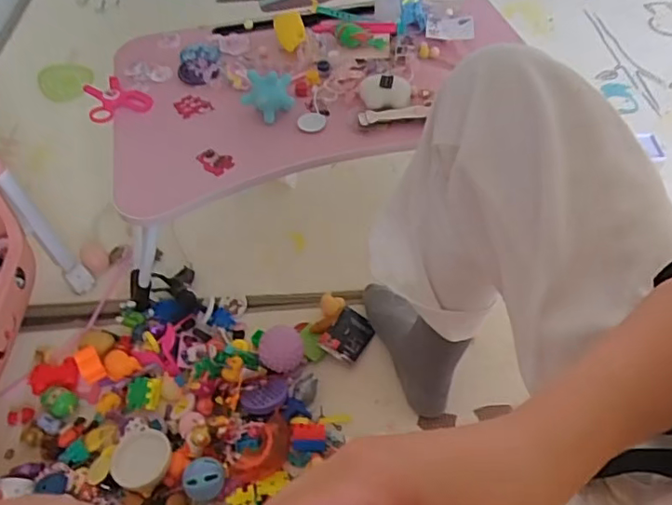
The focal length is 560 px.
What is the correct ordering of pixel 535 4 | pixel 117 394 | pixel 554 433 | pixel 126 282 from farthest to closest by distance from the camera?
pixel 535 4 > pixel 126 282 > pixel 117 394 > pixel 554 433

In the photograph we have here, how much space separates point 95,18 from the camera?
1432mm

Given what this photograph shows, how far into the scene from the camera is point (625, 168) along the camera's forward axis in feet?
1.407

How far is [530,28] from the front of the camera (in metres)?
1.269

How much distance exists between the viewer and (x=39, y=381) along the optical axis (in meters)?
0.777

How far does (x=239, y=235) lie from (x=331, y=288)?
0.177 metres

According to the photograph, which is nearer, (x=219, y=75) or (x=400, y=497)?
(x=400, y=497)

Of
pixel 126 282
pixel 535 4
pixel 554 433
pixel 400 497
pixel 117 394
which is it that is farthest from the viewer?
pixel 535 4

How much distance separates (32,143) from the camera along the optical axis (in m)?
1.139

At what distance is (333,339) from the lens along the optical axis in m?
0.791

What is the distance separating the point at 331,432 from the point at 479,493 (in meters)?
0.529

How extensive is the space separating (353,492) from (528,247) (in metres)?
0.283

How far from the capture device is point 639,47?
47.30 inches

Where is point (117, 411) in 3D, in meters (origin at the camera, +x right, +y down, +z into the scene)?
(-0.283, 0.206, 0.729)

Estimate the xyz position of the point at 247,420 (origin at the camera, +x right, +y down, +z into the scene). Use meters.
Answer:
(-0.115, 0.217, 0.726)

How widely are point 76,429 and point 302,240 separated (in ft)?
1.393

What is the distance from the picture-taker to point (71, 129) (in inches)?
46.22

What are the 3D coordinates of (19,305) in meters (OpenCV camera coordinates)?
(-0.422, 0.070, 0.748)

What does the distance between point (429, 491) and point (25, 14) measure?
59.64 inches

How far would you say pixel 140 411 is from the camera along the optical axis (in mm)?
736

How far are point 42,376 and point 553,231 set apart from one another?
69.7cm

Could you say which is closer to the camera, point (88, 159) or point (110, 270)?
point (110, 270)
